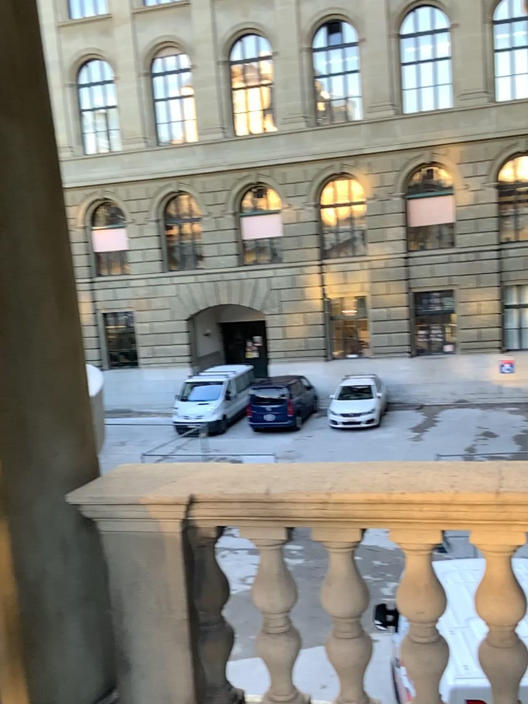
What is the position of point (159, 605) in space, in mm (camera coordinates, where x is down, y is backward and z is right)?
(771, -2559, -318)

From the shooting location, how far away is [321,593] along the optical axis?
2.51 metres

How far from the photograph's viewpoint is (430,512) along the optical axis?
2.30 meters

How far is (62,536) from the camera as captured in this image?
8.77 feet

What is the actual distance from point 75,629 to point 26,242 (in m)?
1.24

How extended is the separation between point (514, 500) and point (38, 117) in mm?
1778

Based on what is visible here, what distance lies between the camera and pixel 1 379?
260cm

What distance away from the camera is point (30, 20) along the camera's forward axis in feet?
8.49

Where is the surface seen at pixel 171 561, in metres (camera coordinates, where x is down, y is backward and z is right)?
(0.62, -2.52, -0.28)

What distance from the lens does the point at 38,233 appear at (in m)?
2.60

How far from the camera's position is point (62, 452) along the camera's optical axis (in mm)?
2663

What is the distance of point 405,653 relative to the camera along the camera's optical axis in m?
2.47

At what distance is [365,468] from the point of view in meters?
2.40

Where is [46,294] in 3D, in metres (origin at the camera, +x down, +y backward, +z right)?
(-0.17, -2.63, -0.66)
